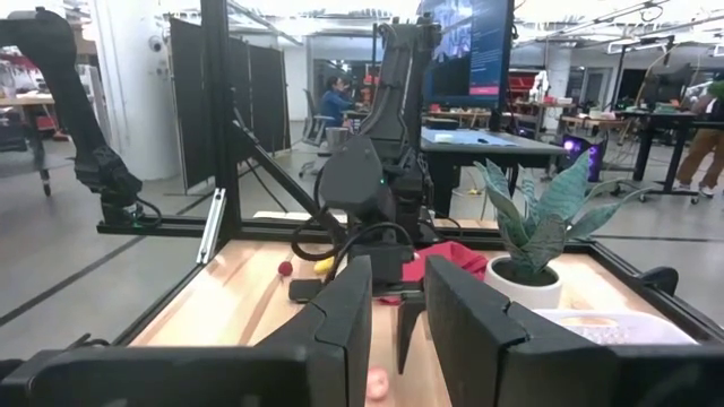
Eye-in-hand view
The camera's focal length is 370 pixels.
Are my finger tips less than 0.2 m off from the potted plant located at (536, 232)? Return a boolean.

false

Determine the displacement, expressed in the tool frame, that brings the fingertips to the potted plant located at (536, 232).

0.198 m right; 0.130 m down; 0.307 m forward

